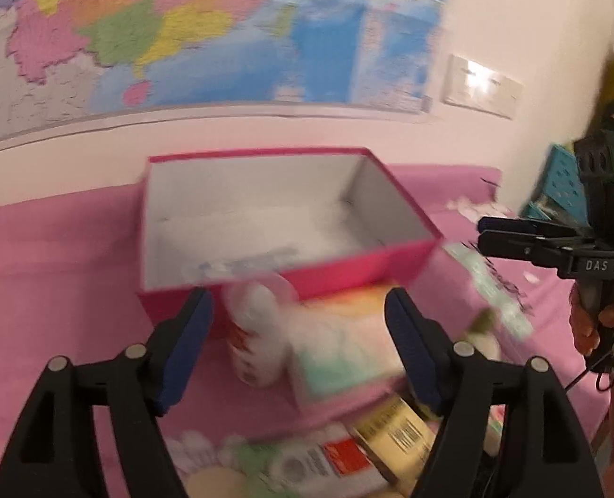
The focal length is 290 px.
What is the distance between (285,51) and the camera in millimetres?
272

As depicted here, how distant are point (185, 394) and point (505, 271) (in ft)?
1.481

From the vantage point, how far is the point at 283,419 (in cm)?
20.9

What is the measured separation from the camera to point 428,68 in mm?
343

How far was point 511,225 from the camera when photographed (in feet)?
0.565

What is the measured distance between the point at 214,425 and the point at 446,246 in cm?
37.5

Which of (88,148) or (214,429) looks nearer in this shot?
(214,429)

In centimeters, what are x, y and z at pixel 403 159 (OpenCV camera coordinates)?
(16.3, -14.8, 45.3)

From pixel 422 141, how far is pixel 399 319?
435mm

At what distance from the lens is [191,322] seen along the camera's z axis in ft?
0.286

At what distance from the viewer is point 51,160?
0.246 metres

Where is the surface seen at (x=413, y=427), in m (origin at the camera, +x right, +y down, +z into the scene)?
(0.086, 0.148, 0.192)

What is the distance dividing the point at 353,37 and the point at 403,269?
11.00 inches

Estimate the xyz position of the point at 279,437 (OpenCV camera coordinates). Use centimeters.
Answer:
(-2.0, 15.2, 19.6)

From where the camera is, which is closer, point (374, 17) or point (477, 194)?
point (374, 17)

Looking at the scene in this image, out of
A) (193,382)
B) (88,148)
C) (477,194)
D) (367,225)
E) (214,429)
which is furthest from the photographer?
(477,194)

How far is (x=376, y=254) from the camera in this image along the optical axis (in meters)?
0.235

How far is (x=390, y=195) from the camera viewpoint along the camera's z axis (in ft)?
1.124

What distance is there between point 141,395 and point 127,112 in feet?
1.044

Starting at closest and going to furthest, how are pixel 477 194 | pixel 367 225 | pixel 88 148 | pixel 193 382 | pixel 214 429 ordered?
pixel 214 429 < pixel 193 382 < pixel 88 148 < pixel 367 225 < pixel 477 194

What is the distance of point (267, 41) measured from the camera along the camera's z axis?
25.7cm

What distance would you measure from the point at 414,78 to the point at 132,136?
0.392m

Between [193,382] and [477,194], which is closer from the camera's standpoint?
[193,382]
